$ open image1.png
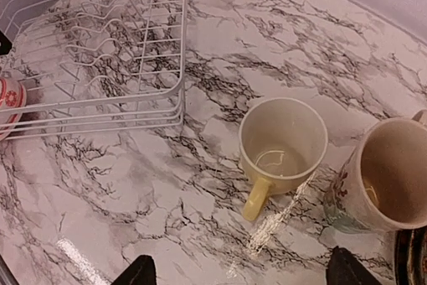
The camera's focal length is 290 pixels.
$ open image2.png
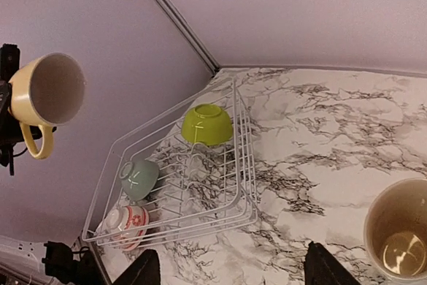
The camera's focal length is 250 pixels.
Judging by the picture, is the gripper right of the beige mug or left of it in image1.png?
left

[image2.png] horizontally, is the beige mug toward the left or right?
left

